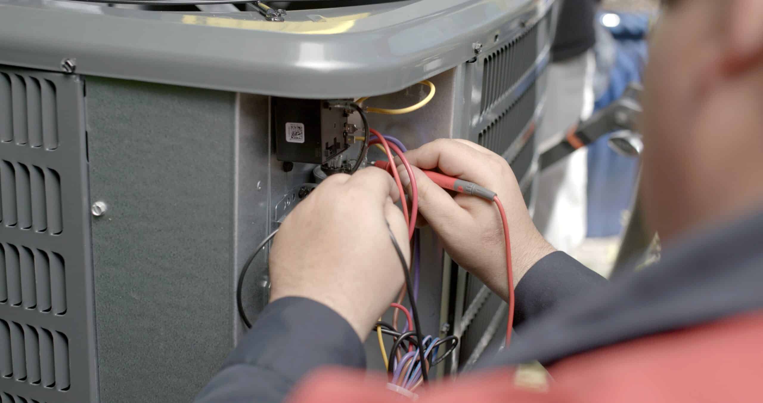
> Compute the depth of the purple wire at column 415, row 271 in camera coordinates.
The distance between the lens and the purple wire at column 415, row 271 is 97.5 cm.
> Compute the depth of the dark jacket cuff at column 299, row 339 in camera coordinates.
The distance between the lens and the dark jacket cuff at column 299, row 339 is 72.6 cm.
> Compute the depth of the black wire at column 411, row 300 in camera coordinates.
The distance between the lens and the black wire at column 411, row 300 is 85.2 cm.
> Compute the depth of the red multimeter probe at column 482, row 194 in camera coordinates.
The distance between the lens and the red multimeter probe at column 482, row 194 is 89.5 cm.
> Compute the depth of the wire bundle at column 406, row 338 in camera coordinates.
The distance between the lens and the wire bundle at column 406, row 338 is 90.2 cm.
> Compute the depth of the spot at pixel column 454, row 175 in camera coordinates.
The distance between the lens and the spot at pixel column 454, row 175 is 91.0 cm.
